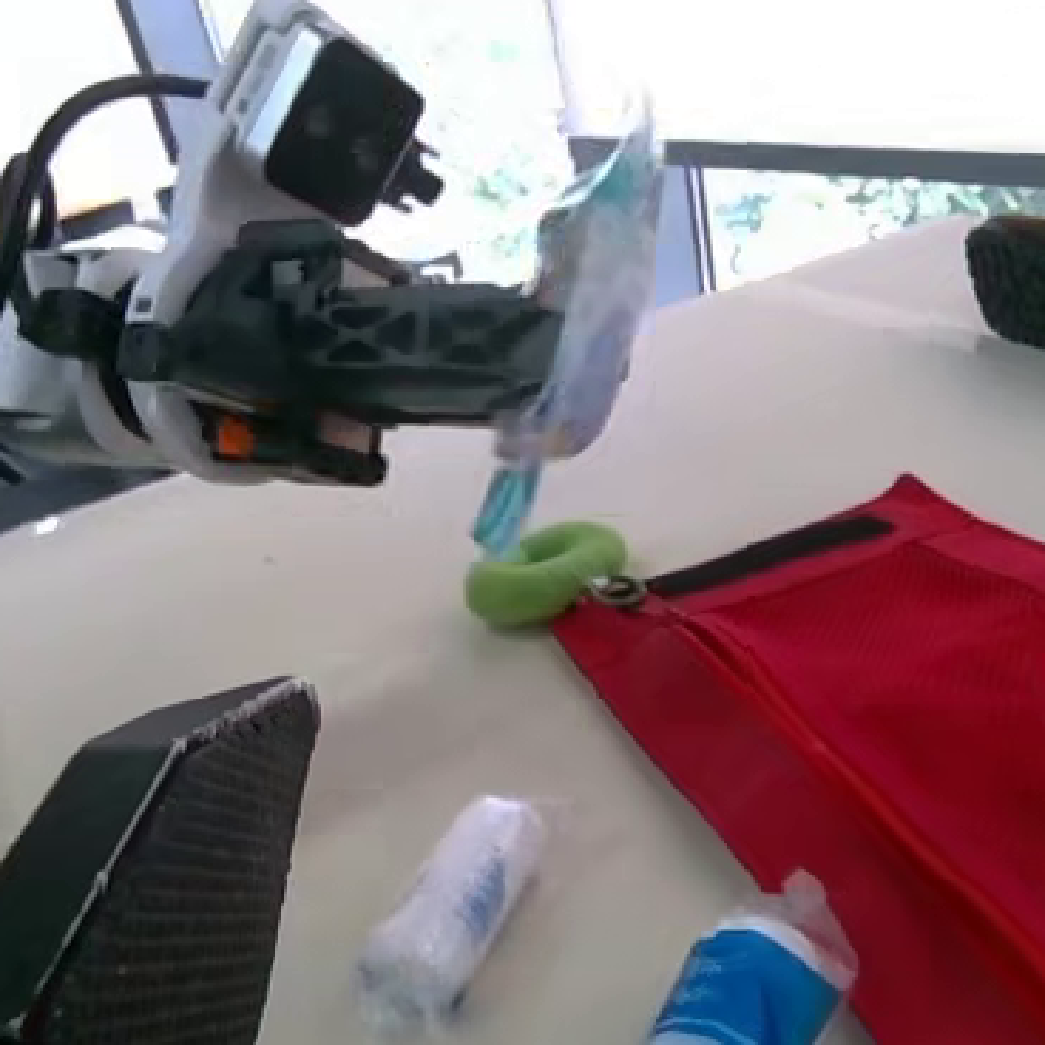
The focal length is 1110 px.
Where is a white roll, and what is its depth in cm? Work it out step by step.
Pixel: (424, 952)
Edge pixels: (378, 1029), (513, 802)
Size in the image = sqrt((513 - 378)**2 + (1029 - 802)**2) = 264 px
Actual size ~ 7.5 cm
Distance from the camera = focal length * actual size / size in the image = 1110 * 7.5 / 264 = 31.5 cm
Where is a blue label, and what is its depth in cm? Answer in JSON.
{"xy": [745, 995], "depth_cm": 25.4}
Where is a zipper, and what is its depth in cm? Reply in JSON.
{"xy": [731, 665], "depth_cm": 38.2}
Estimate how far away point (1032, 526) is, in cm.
44.8
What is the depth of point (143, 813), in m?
0.069
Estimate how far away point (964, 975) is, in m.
0.266
